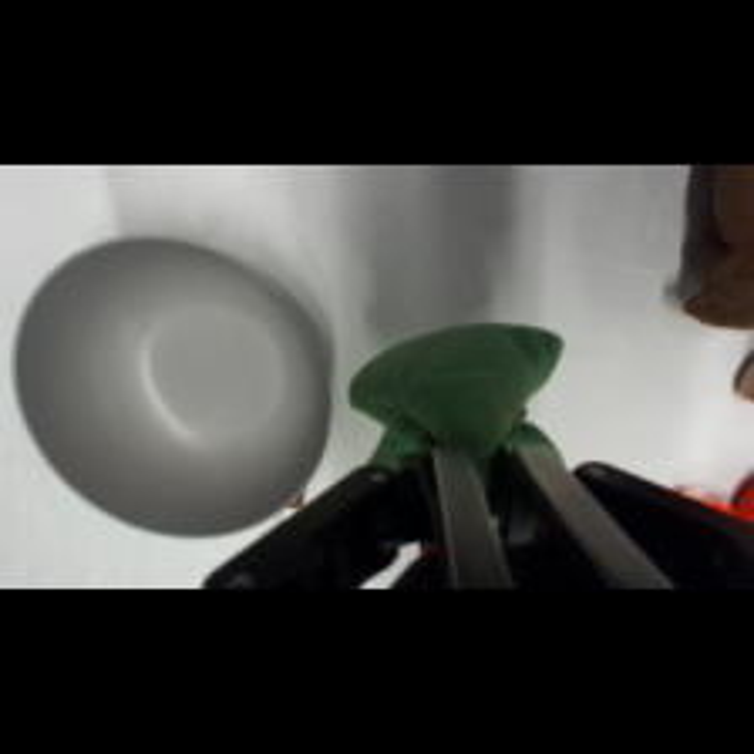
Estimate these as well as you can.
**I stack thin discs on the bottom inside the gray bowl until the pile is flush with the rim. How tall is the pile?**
About 0.058 metres

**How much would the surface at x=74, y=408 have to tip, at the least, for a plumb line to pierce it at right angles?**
About 67 degrees

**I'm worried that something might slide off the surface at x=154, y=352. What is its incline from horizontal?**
About 10 degrees

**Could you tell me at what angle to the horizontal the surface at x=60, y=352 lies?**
About 67 degrees

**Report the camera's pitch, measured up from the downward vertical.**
About 15 degrees

